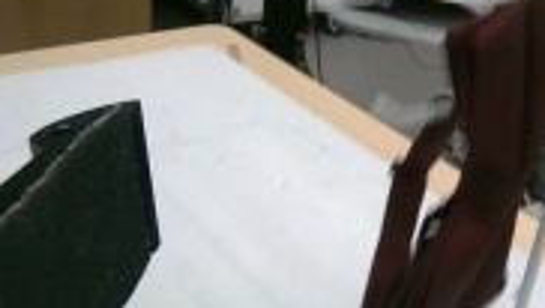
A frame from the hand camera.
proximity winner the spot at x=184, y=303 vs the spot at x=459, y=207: the spot at x=459, y=207
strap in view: yes
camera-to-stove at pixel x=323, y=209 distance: not in the image
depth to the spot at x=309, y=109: 63.1 cm
